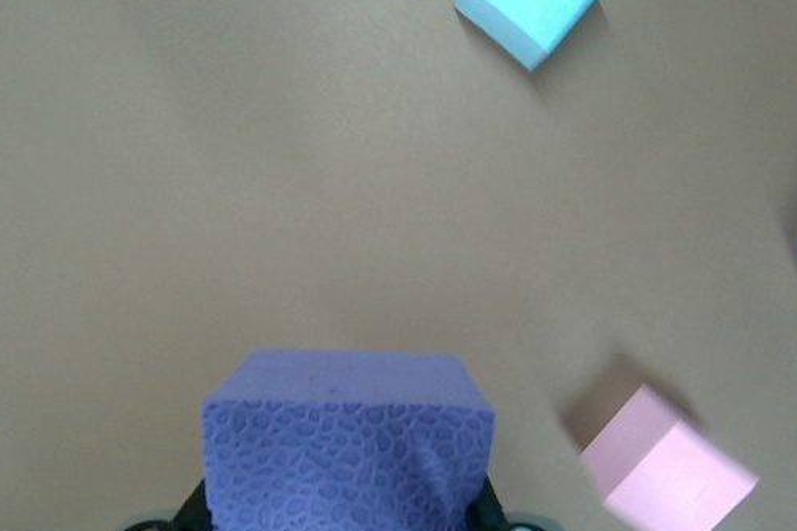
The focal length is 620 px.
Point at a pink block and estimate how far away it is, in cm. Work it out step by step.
Position in the image: (663, 477)
Edges: (626, 521), (698, 433)
Size in the image = √((698 − 626)² + (521 − 433)²) = 114 px
Real size ≈ 6.6 cm
Distance = focal length × real size ÷ size in the image = 620 × 6.6 ÷ 114 = 35.9 cm
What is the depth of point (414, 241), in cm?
39.7
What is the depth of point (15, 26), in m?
0.388
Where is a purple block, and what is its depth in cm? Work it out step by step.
Position in the image: (346, 457)
Edges: (206, 495), (476, 495)
Size in the image = 476 − 206 = 270 px
Real size ≈ 5.7 cm
Distance = focal length × real size ÷ size in the image = 620 × 5.7 ÷ 270 = 13.1 cm
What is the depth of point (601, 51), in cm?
37.0
